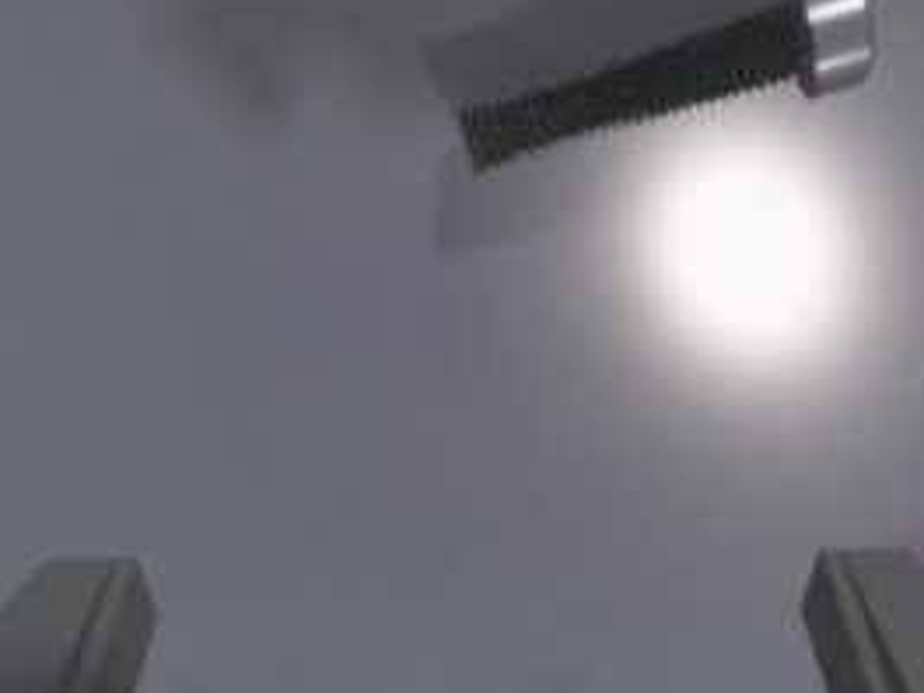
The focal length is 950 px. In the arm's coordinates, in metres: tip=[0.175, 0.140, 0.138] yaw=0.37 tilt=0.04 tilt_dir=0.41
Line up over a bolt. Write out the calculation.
Bolt: pixel (691, 71)
Spot straight below the gripper: (463, 260)
Error right in the image ≈ 0.028 m
Error up in the image ≈ 0.034 m
Image right, in the arm's axes = (cos(yaw), sin(yaw)) = (cos(0.37), sin(0.37)) = (0.932, 0.362)
Image up, in the arm's axes = (-sin(yaw), cos(yaw)) = (-0.362, 0.932)
Move = error right × image right + error up × image up = 0.028 × (0.932, 0.362) + 0.034 × (-0.362, 0.932) = (0.014, 0.042) m
Target = tip + move = (0.175, 0.140) + (0.014, 0.042) = (0.189, 0.182) m
Length of the move = √(0.014² + 0.042²) = 0.044 m
Lined up before moving (within 0.02 m)? 0.044 ≥ 0.02, so no
